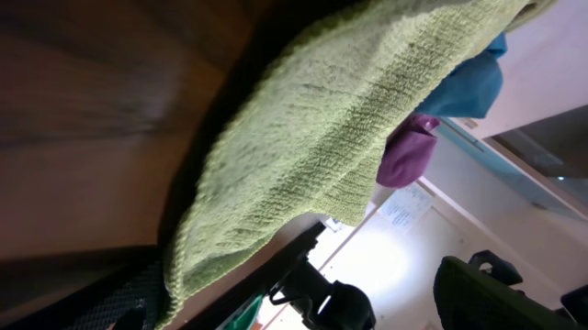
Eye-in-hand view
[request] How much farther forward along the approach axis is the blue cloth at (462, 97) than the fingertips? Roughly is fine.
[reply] 0.35 m
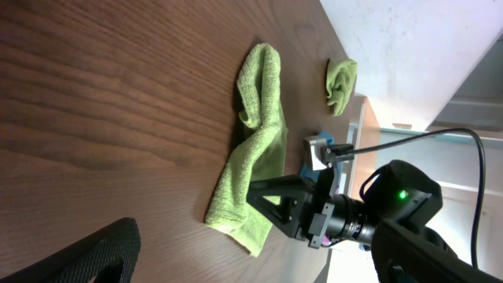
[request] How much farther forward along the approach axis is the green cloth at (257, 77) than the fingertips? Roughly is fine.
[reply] 0.27 m
